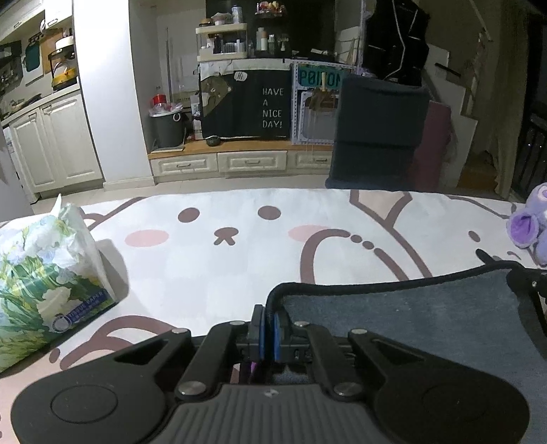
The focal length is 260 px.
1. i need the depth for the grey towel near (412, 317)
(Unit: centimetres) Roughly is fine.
approx. 17 cm
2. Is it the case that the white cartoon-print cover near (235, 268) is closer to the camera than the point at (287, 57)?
yes
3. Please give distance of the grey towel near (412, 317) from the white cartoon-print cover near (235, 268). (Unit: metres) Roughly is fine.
approx. 0.15 m
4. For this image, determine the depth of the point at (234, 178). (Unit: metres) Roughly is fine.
approx. 1.91 m
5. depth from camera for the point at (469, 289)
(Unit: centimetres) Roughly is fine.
approx. 19 cm
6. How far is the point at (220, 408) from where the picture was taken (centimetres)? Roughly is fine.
approx. 5 cm
